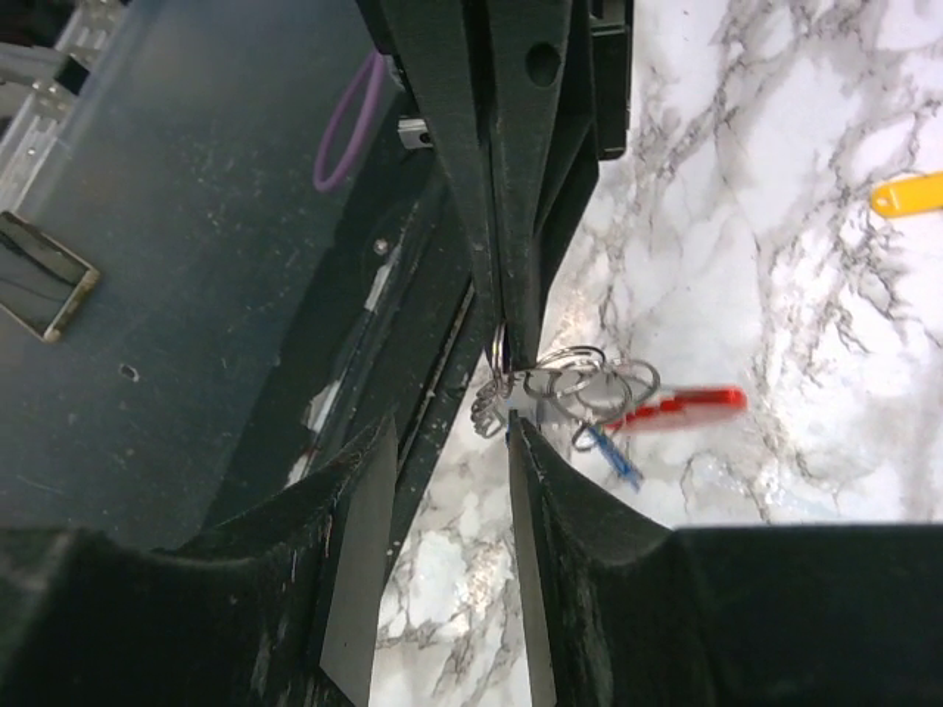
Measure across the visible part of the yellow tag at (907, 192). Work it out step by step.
Physical span: about 2.2 cm
Opposite edges: (905, 179), (911, 214)
Span in the image = sqrt((911 - 905)^2 + (214 - 179)^2) = 36 px
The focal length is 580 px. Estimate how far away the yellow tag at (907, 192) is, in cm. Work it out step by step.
Distance from the camera = focal length * physical span / span in the image = 580 * 2.2 / 36 = 35.4 cm
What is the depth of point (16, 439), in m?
0.50
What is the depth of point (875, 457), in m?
0.31
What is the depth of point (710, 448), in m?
0.34
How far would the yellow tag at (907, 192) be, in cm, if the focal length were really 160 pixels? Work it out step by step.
Distance from the camera = focal length * physical span / span in the image = 160 * 2.2 / 36 = 9.8 cm
